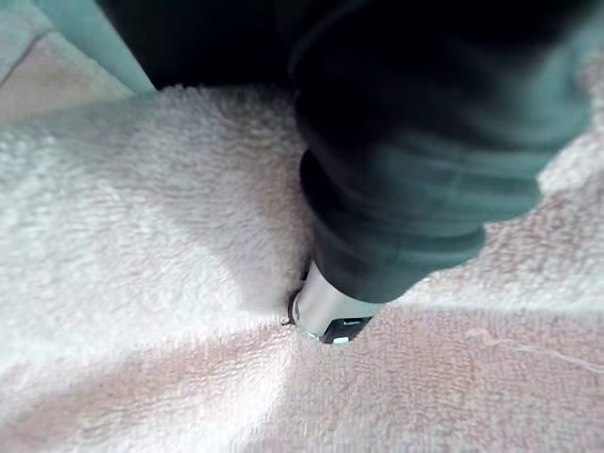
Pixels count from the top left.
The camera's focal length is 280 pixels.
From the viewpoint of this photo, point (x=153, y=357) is 4 in away.
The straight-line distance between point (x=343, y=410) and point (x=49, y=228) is 5 in.
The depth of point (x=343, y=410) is 4 in.
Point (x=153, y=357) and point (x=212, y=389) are 1 in apart.
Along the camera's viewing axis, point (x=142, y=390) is 4 in out.
